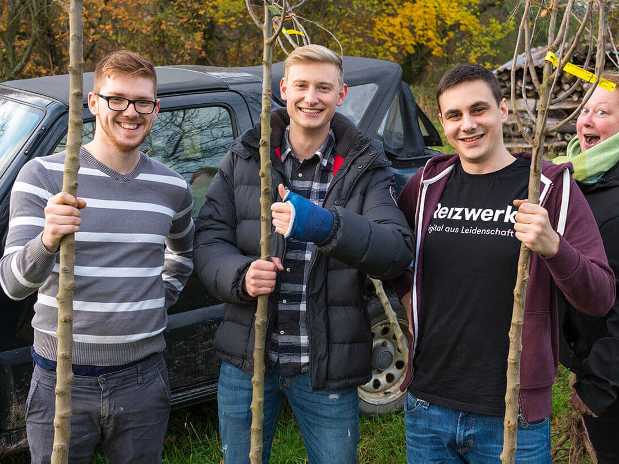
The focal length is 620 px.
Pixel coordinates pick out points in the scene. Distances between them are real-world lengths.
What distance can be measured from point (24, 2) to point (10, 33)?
73 centimetres

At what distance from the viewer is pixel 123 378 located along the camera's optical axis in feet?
7.49

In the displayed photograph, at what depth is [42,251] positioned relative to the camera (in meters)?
1.95

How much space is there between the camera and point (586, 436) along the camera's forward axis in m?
3.03

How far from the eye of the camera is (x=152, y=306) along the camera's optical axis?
7.69ft

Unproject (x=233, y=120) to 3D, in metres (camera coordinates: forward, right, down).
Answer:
(3.74, -0.46, -0.67)

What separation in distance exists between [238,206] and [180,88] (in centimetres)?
150

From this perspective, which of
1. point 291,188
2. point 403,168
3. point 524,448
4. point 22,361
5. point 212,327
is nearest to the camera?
point 524,448

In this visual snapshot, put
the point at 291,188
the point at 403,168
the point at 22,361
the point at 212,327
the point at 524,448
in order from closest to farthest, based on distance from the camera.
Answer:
the point at 524,448, the point at 291,188, the point at 22,361, the point at 212,327, the point at 403,168

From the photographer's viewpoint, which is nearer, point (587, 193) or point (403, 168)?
point (587, 193)

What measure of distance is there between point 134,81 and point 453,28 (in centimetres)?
1890

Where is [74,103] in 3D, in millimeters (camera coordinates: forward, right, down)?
(1555, -584, -319)

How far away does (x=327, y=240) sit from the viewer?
1939mm

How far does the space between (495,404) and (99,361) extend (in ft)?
4.56

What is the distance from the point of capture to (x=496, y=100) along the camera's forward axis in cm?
215

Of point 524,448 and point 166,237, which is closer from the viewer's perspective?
point 524,448

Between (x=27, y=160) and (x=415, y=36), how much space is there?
629 inches

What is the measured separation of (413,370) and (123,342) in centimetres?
106

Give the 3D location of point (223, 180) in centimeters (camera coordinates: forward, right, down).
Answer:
(247, -34, -20)

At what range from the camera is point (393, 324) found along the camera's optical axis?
157 inches

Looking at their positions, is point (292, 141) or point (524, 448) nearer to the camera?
point (524, 448)

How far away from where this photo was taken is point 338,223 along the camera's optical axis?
6.39 feet

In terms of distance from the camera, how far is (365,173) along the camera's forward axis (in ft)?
7.67
